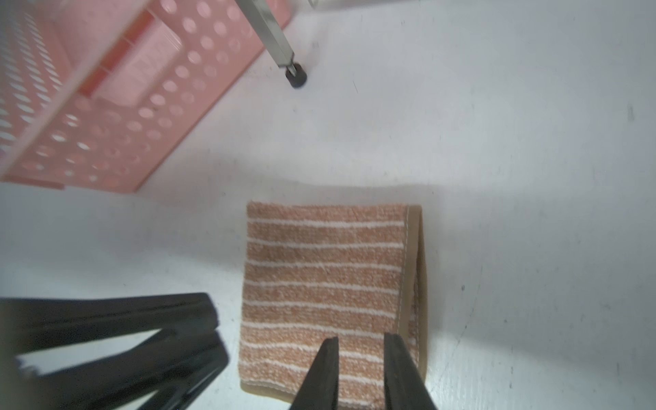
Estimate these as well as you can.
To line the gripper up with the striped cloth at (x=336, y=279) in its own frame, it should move 0.1 centimetres left and 2.6 centimetres down.
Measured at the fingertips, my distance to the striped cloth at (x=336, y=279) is 6.8 centimetres.
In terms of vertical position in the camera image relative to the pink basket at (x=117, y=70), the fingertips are further down.
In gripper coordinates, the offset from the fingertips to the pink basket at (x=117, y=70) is 15.3 centimetres left, 9.8 centimetres up and 11.8 centimetres forward.
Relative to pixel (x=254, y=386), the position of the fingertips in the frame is higher.
